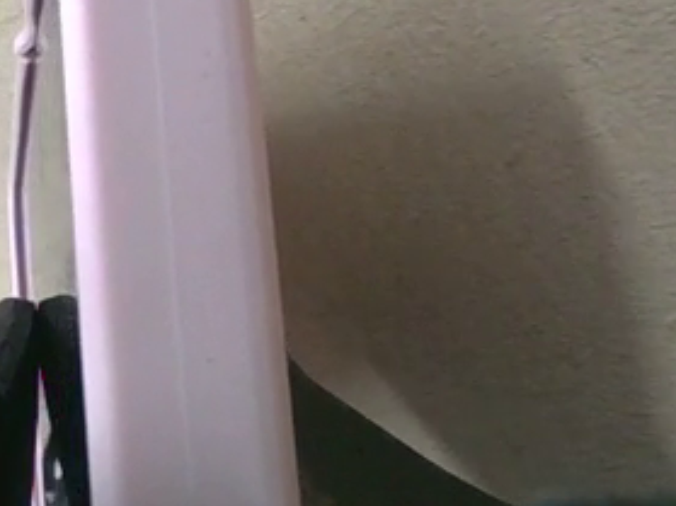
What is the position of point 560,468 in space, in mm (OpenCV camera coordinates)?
(25, 25, 132)

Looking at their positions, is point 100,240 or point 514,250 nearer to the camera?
point 100,240

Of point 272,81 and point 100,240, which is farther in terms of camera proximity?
point 272,81

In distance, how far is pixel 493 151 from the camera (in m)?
0.125

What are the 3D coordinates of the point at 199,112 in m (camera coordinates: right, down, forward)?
(-0.010, -0.010, 0.072)

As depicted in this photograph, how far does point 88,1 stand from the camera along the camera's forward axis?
0.072 m

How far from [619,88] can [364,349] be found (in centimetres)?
5.4

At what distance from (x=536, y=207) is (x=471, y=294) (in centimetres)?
1.6

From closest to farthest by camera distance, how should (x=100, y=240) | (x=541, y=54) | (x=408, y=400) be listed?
(x=100, y=240)
(x=541, y=54)
(x=408, y=400)

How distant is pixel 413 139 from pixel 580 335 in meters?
0.030

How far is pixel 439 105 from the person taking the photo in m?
0.129

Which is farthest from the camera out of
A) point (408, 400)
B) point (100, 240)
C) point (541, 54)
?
point (408, 400)

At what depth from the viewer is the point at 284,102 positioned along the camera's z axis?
0.488 feet

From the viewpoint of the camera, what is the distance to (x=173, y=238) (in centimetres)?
7.1

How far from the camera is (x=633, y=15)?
0.357 feet

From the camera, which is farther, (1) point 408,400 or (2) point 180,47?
(1) point 408,400

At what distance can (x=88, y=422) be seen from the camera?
0.225 feet

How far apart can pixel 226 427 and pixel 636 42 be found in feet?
0.206

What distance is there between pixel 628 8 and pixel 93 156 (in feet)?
0.201

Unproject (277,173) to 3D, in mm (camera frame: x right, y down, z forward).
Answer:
(-9, -12, 154)

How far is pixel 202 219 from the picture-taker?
7.1cm

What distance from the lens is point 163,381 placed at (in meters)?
0.069
